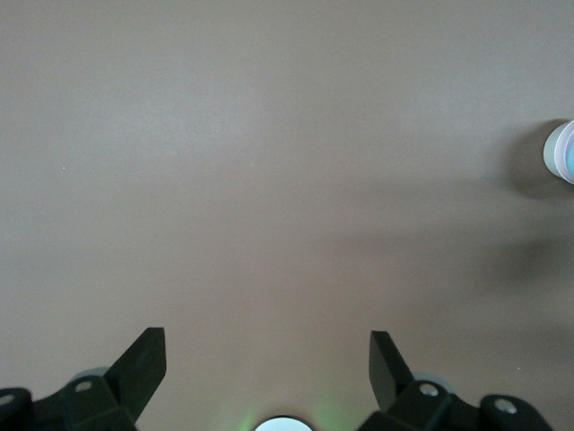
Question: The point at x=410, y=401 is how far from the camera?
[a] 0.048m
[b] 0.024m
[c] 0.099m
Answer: c

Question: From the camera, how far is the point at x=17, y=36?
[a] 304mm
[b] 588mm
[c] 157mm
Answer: b

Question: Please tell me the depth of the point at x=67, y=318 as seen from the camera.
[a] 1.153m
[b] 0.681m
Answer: b

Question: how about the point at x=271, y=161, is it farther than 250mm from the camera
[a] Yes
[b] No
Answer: a

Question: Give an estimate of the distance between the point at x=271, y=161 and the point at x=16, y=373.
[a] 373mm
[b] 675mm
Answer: b

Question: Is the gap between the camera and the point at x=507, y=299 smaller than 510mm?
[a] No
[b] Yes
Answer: a

